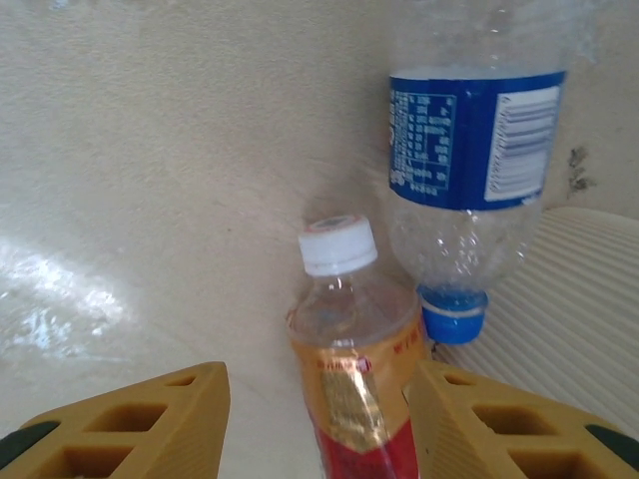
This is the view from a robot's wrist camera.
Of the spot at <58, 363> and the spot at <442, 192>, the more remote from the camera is the spot at <58, 363>.
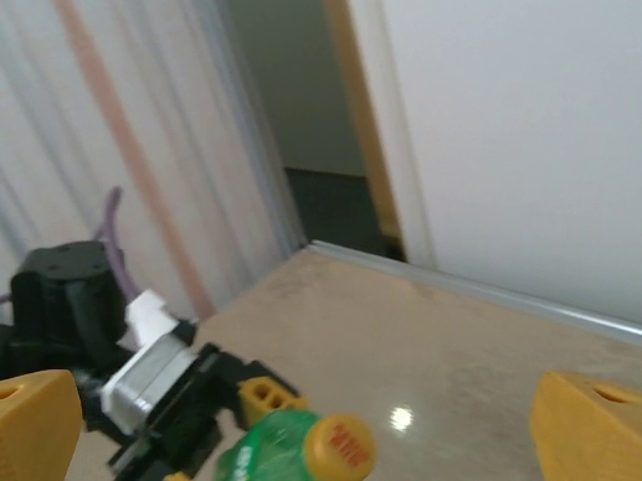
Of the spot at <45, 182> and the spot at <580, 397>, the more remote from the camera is the spot at <45, 182>.
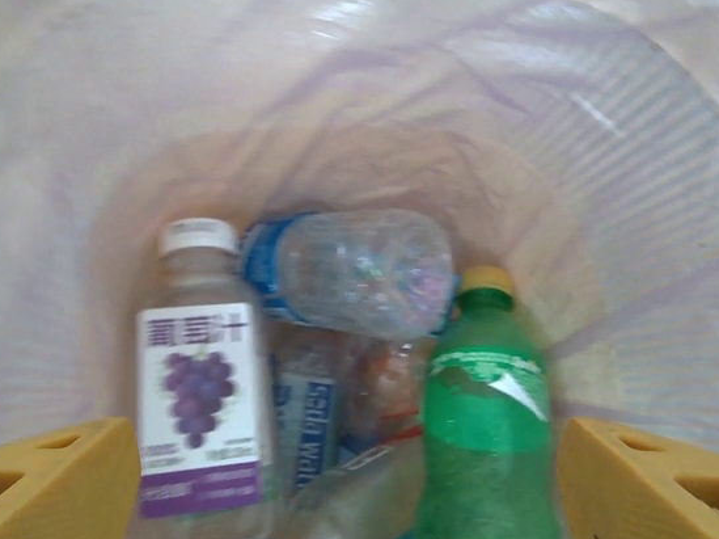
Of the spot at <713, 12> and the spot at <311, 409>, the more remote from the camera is the spot at <311, 409>.
